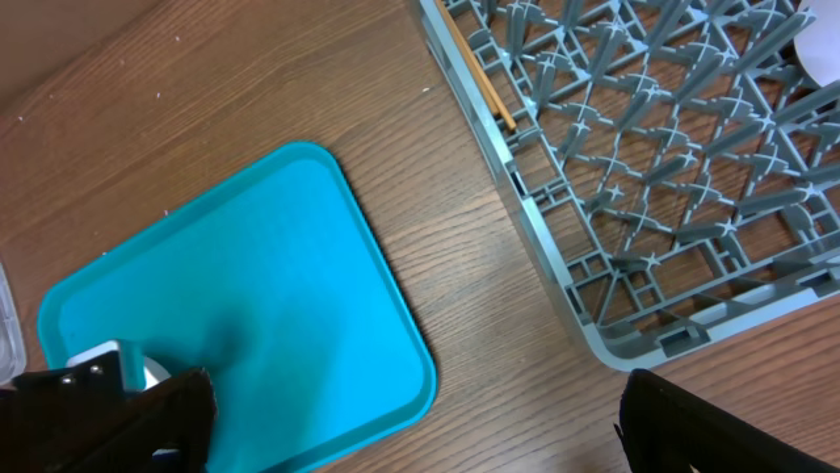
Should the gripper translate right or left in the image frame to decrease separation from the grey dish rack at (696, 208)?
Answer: right
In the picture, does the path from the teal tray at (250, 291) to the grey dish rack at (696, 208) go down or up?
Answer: up
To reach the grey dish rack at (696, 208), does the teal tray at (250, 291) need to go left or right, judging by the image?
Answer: right
